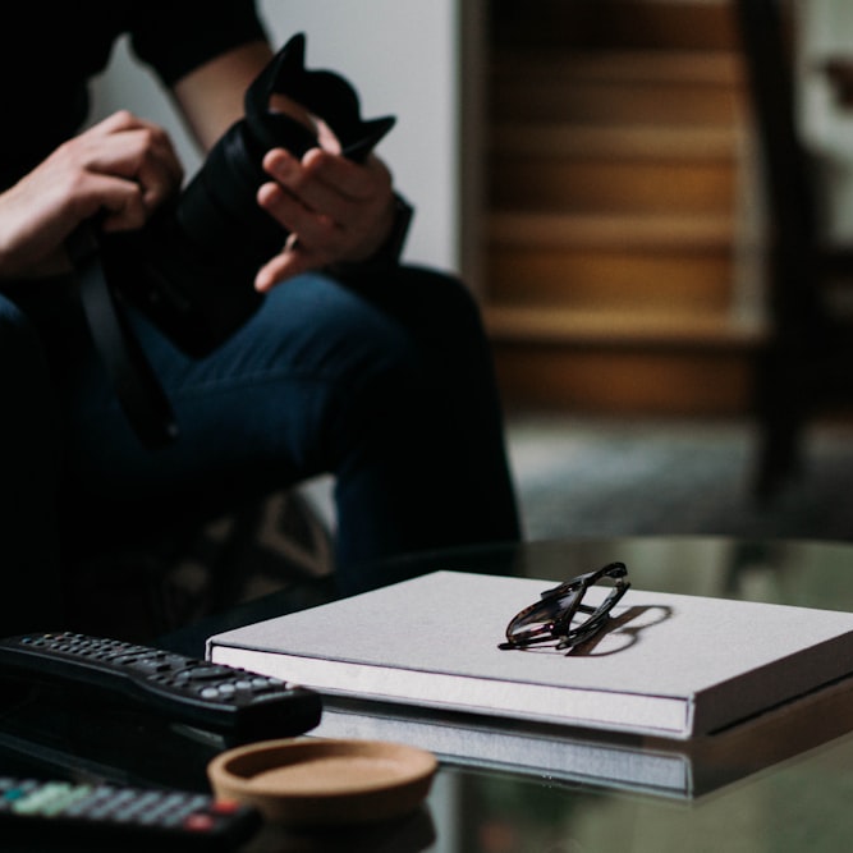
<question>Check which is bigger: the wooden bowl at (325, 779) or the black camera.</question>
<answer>the black camera</answer>
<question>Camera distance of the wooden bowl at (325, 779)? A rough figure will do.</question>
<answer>1.1 m</answer>
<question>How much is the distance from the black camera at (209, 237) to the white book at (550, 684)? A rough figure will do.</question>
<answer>0.6 m</answer>
